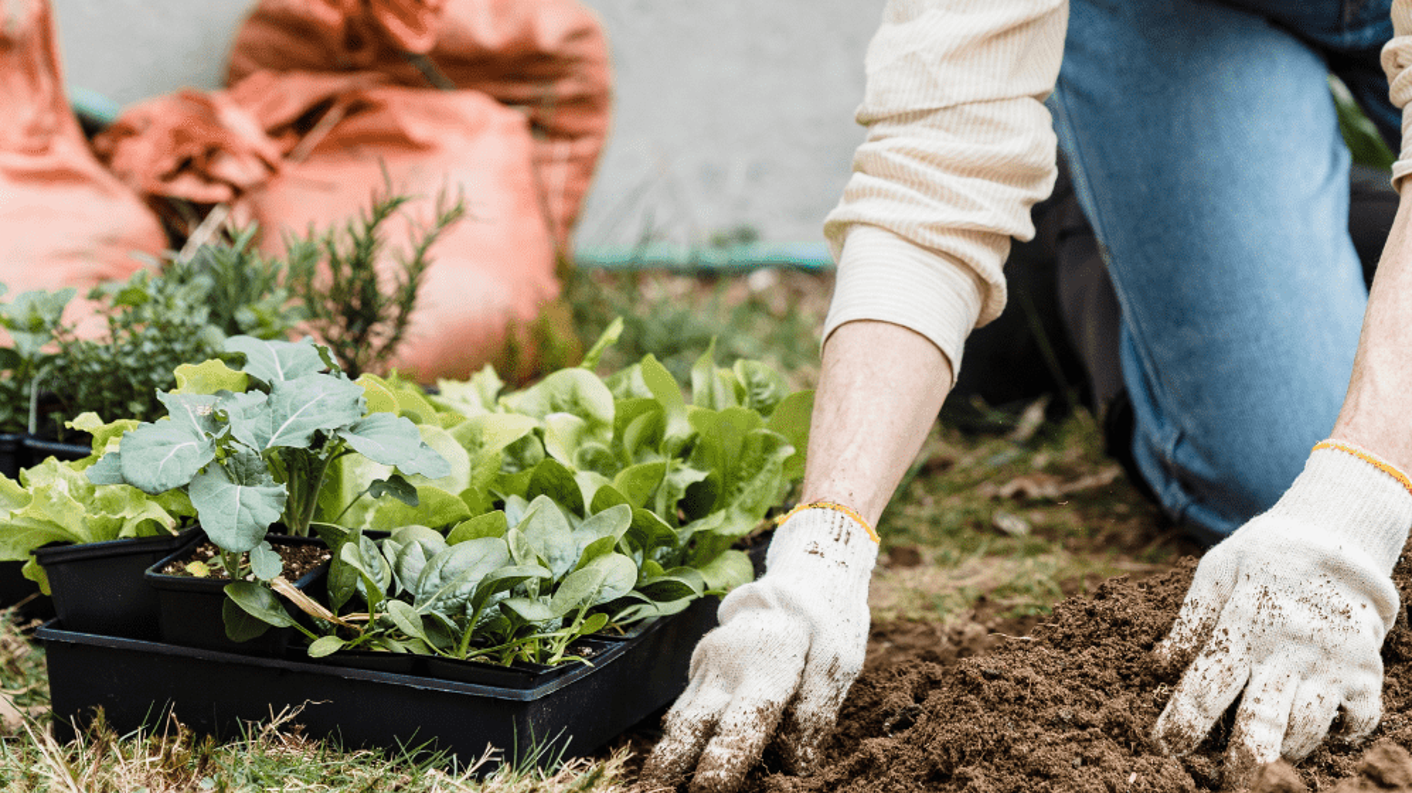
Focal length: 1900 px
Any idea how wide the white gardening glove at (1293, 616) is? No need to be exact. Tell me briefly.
My estimate is 10 centimeters.
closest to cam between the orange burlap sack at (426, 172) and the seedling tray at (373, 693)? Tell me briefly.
Looks like the seedling tray.
